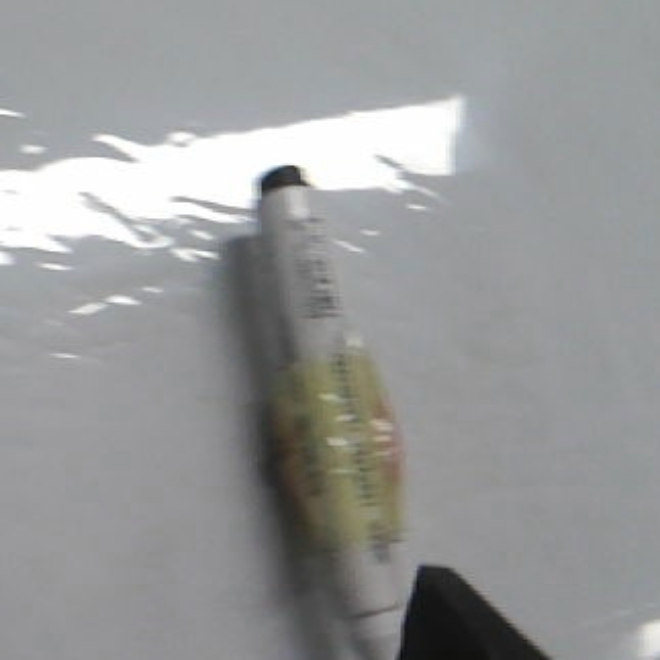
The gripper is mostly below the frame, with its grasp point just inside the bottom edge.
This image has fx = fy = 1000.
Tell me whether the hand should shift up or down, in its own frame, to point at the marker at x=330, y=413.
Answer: down
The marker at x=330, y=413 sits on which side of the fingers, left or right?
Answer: right
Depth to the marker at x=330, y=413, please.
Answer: 23.3 centimeters
